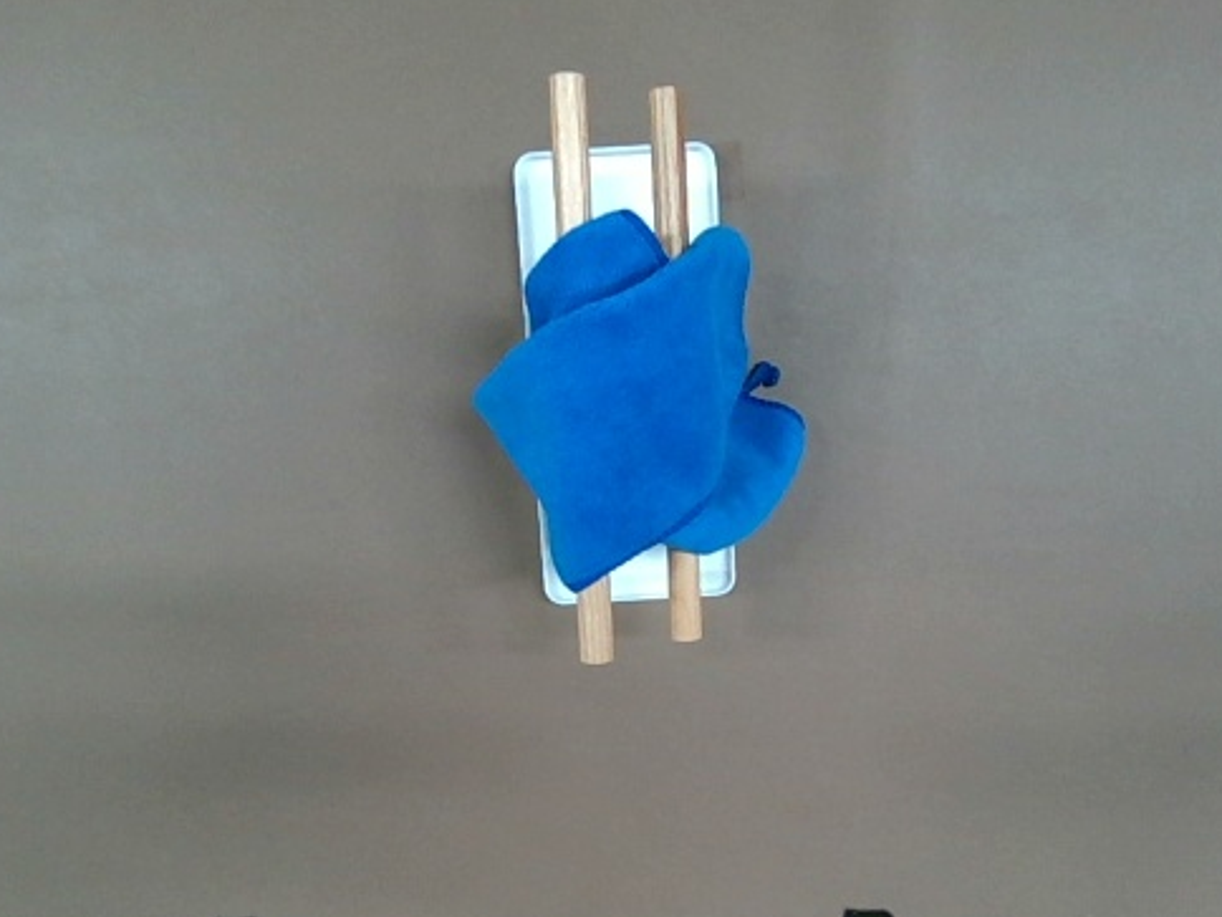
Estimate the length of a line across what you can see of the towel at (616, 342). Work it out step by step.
Physical size: about 14.0 cm
Endpoints: (580, 228), (682, 548)
Apparent size = sqrt((682 - 580)^2 + (548 - 228)^2) = 336 px
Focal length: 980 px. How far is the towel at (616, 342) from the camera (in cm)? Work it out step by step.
Depth = focal length * physical size / apparent size = 980 * 14.0 / 336 = 40.8 cm
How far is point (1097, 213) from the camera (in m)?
0.515
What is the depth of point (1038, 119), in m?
0.509
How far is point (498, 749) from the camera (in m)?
0.560
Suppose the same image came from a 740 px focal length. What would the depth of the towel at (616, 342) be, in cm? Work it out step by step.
Depth = focal length * physical size / apparent size = 740 * 14.0 / 336 = 30.8 cm
